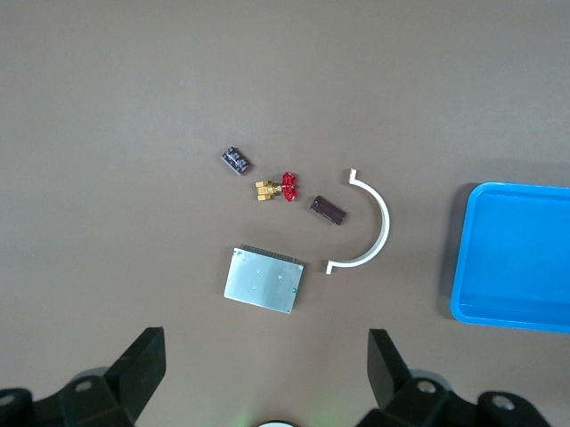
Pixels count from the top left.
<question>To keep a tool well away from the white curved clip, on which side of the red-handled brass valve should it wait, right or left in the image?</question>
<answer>left</answer>
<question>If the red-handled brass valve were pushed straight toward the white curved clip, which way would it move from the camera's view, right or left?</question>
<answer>right</answer>
